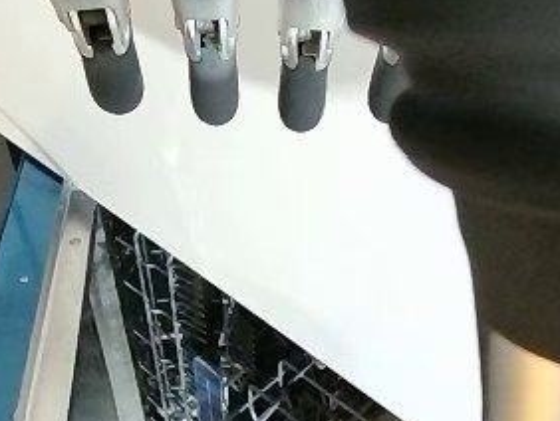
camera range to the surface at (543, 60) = 5.3cm.
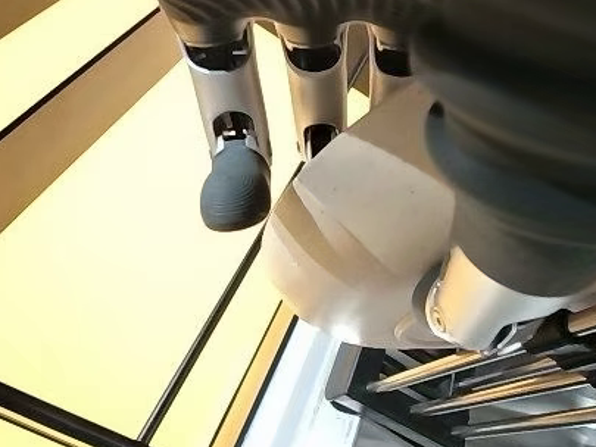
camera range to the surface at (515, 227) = 7.3cm.
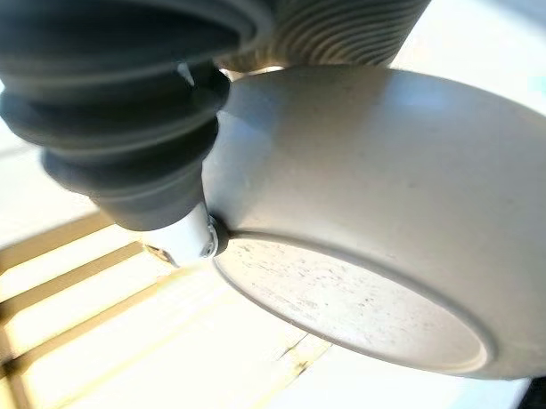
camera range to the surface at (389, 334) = 12.0cm.
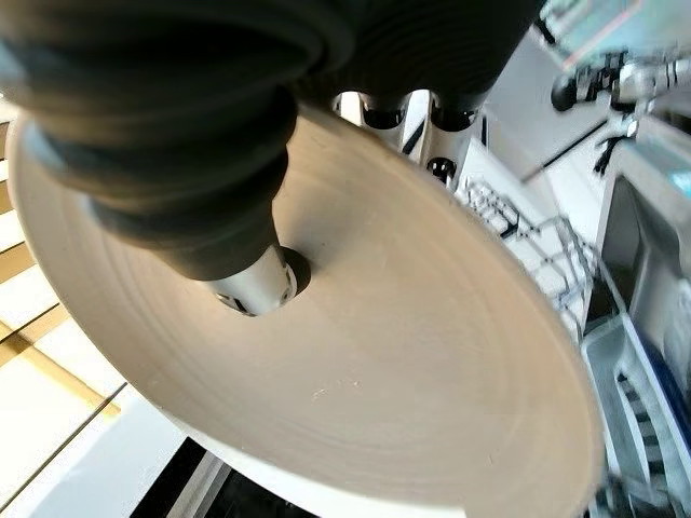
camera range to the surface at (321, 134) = 7.0cm.
